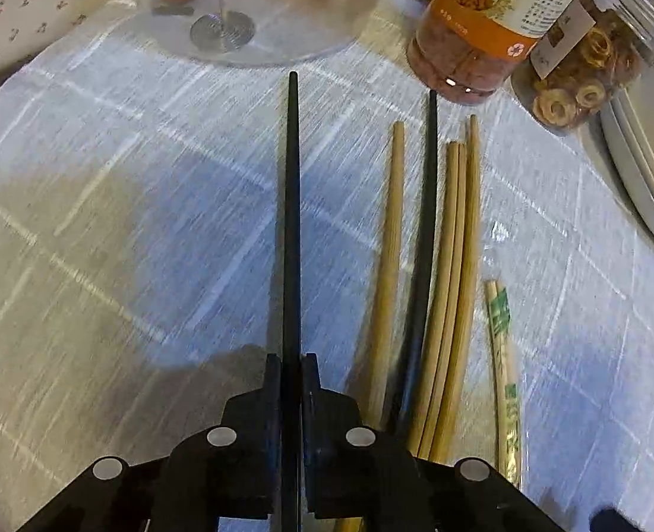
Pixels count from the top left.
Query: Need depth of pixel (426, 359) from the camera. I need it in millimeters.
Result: 135 mm
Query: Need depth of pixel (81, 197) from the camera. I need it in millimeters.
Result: 125 mm
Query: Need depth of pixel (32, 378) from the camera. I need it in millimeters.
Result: 101 mm
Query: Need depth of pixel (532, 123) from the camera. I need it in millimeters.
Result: 196 mm
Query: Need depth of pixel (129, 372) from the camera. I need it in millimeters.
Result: 112 mm
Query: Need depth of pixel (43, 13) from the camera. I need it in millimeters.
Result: 216 mm
